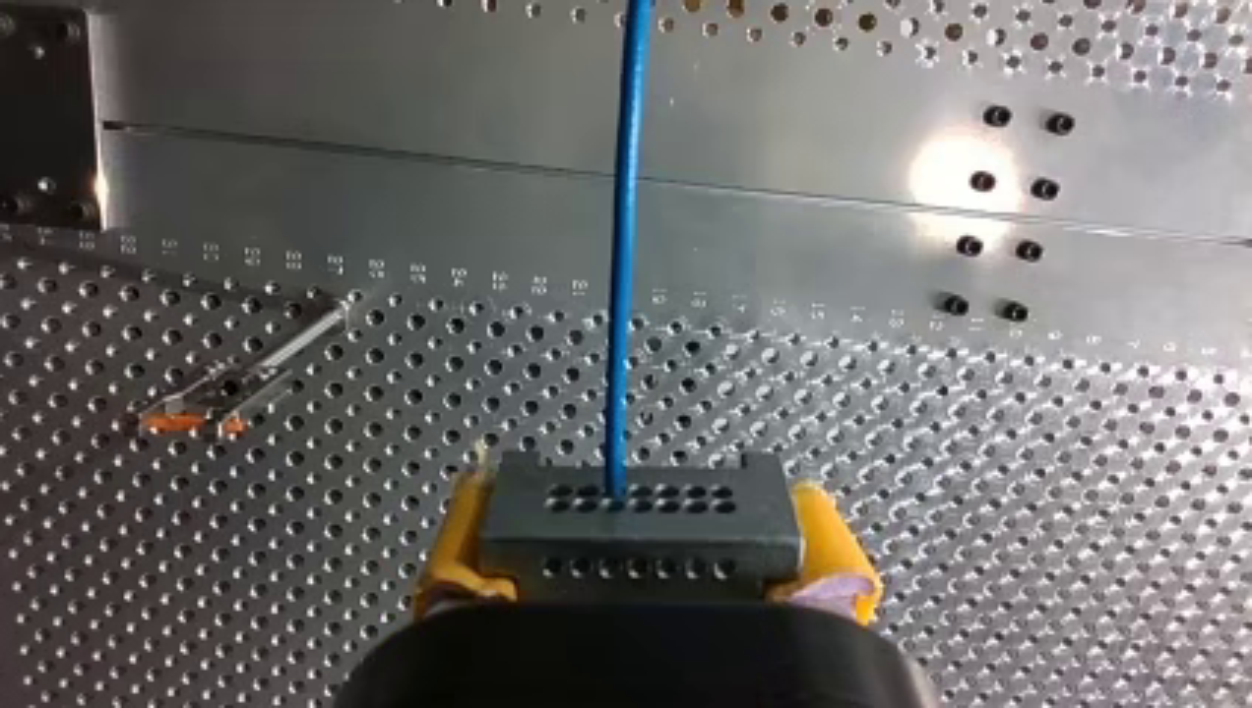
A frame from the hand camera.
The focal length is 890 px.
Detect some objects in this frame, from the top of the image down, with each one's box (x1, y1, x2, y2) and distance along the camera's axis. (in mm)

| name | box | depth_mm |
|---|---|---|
| black metal plate | [0, 3, 100, 230] | 414 |
| black screw | [53, 21, 83, 44] | 399 |
| black screw | [0, 195, 32, 218] | 423 |
| black screw | [957, 236, 983, 257] | 434 |

